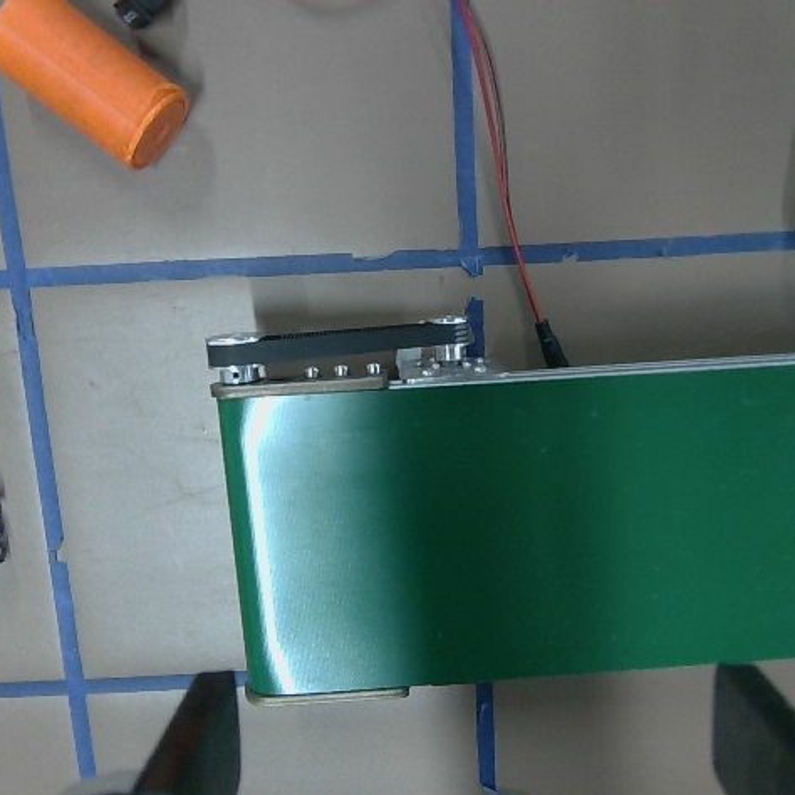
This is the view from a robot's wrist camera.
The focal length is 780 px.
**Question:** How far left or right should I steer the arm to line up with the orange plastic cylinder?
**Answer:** 6.6 inches left

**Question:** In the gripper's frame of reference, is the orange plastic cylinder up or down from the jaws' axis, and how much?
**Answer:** 7.4 inches up

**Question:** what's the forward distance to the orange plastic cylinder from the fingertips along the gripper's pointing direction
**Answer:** 8.3 inches

